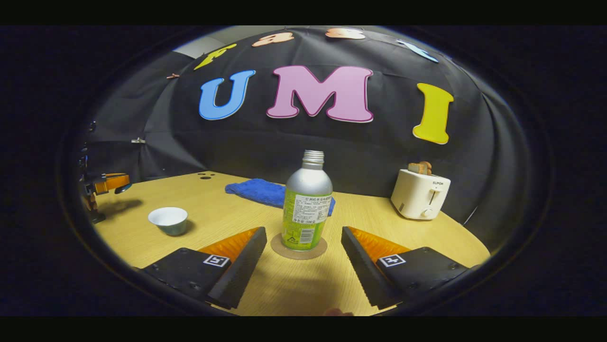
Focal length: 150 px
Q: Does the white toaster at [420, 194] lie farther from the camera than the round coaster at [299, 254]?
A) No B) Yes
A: B) Yes
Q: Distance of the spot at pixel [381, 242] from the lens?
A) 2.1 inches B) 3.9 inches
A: B) 3.9 inches
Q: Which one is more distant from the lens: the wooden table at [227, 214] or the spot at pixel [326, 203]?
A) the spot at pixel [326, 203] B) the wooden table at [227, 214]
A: B) the wooden table at [227, 214]
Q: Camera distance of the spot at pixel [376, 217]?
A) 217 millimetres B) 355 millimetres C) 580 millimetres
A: B) 355 millimetres
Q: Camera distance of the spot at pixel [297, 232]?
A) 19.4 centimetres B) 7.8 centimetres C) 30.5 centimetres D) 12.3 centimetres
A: A) 19.4 centimetres
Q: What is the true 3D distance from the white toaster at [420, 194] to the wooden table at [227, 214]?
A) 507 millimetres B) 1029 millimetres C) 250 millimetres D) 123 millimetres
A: A) 507 millimetres
